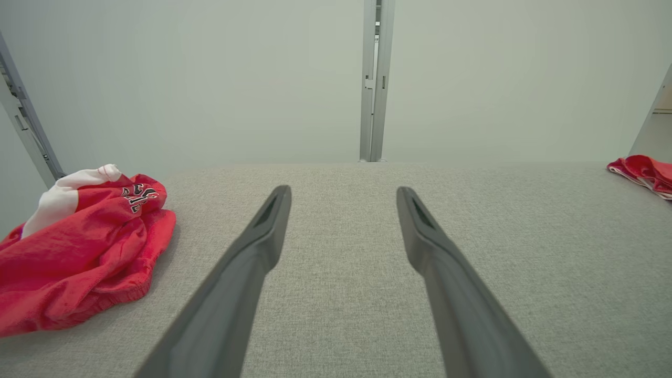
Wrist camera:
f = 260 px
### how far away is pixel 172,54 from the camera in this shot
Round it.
Roughly 69 centimeters

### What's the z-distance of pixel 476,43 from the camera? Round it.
Roughly 71 centimeters

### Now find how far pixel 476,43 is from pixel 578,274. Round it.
Roughly 69 centimeters

